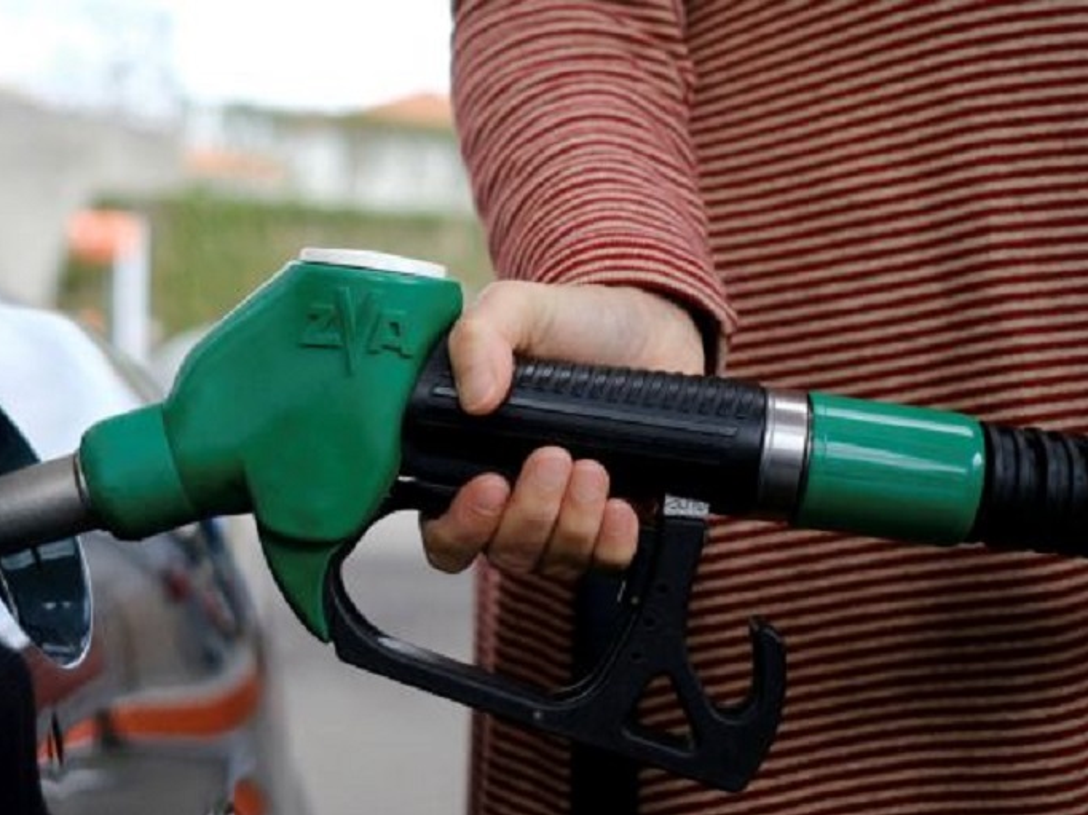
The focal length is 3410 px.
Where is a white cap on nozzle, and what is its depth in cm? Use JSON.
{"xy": [372, 262], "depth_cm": 114.8}
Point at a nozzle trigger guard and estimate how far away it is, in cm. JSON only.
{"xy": [618, 669], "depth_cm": 119.6}
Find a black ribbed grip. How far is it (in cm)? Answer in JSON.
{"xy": [597, 426], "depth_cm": 115.8}
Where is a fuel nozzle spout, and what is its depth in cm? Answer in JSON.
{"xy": [15, 512], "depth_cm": 115.1}
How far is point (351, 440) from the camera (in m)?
1.144
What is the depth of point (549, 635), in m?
1.494
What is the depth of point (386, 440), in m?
1.147
